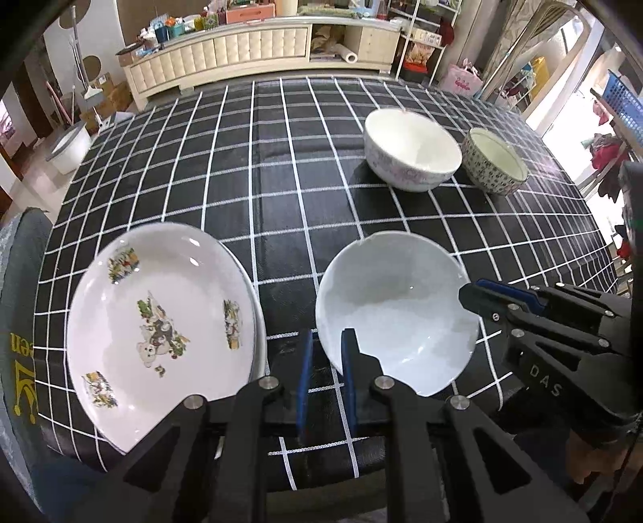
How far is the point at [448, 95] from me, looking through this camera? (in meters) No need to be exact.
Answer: 0.41 m.
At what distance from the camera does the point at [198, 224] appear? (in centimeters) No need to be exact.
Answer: 22 cm.
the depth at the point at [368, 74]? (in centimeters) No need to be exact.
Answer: 126 cm.
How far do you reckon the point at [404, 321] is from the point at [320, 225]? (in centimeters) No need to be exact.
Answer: 12 cm.
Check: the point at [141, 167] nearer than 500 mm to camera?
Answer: Yes.
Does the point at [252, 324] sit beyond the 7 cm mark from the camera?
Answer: Yes.
